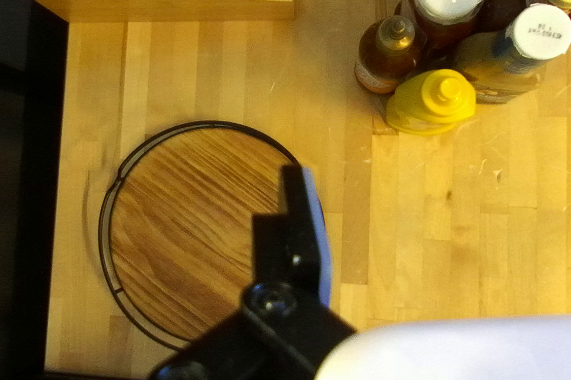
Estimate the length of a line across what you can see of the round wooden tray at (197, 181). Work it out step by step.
True span ≈ 24.1 cm
Edges: (140, 328), (225, 122)
Apparent span = √((225 - 140)² + (328 - 122)²) = 223 px
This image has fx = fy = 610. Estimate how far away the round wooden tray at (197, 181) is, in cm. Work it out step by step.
Depth = focal length × true span / apparent span = 610 × 24.1 / 223 = 65.9 cm
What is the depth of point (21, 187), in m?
0.906
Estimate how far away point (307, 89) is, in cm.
67.1
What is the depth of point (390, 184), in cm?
64.9
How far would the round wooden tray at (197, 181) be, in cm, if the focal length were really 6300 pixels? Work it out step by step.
Depth = focal length × true span / apparent span = 6300 × 24.1 / 223 = 680.9 cm
